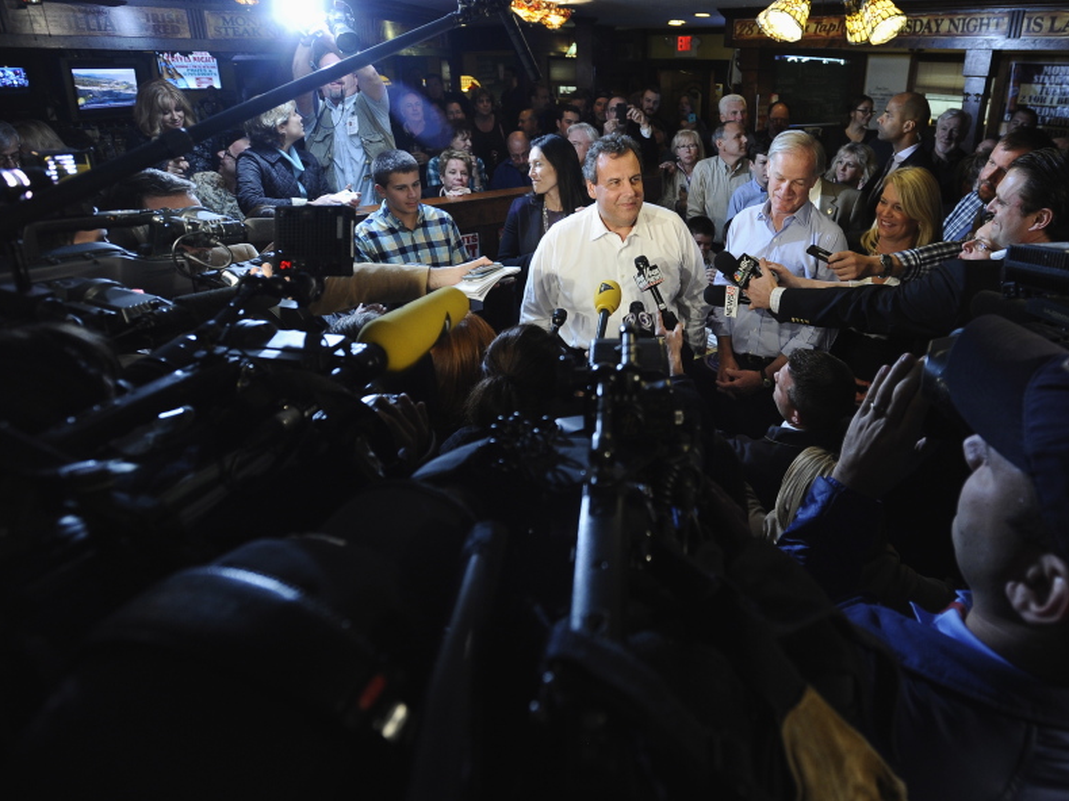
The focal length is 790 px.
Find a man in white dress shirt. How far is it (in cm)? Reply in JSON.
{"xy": [615, 253], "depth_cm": 227.2}
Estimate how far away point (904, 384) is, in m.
1.26
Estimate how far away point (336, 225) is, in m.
1.10
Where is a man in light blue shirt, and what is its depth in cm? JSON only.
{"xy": [788, 249], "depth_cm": 249.3}
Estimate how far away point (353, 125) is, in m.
4.34
